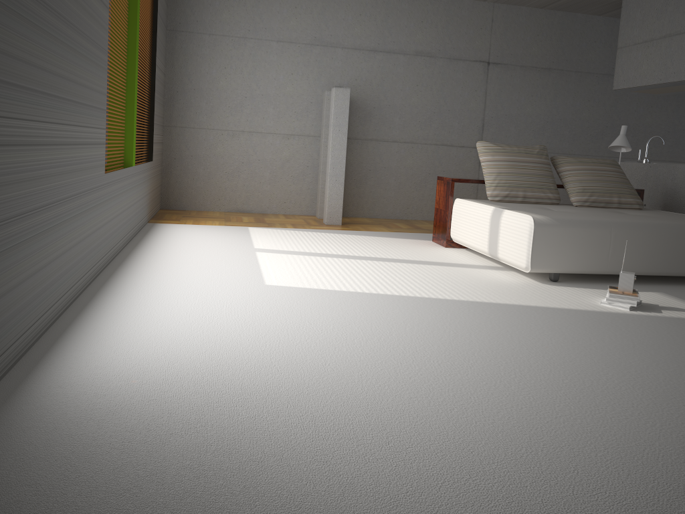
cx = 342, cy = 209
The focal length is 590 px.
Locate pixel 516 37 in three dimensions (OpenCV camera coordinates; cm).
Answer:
(250, -248, 851)

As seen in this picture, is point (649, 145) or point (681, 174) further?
point (649, 145)

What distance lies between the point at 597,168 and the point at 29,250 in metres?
5.41

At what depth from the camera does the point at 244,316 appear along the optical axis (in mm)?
3184

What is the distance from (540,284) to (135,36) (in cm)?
393

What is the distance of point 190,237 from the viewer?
18.5 ft

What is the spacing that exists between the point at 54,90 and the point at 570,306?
3283mm

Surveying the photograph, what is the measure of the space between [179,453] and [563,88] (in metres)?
8.32

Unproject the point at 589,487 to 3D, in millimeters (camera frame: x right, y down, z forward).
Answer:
(717, 806, 1716)

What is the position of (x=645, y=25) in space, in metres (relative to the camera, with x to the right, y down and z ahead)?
(3.77, -2.28, 7.35)

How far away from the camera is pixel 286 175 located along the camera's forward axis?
8.08 metres

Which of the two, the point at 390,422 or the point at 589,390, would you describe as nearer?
the point at 390,422

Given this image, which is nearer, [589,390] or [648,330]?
[589,390]

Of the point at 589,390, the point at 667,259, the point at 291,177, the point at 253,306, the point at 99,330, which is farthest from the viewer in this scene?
the point at 291,177

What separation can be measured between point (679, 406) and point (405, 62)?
654 cm

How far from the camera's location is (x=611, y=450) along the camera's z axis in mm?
1952

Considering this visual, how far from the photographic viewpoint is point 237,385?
228 cm

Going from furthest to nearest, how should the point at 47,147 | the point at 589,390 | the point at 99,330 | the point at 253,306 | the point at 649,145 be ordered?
1. the point at 649,145
2. the point at 253,306
3. the point at 99,330
4. the point at 47,147
5. the point at 589,390

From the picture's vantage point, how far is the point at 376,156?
830 centimetres

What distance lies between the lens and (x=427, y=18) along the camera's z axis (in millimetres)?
8220

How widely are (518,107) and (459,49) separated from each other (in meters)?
1.22

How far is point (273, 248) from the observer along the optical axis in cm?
536

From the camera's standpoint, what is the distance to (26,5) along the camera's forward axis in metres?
2.27
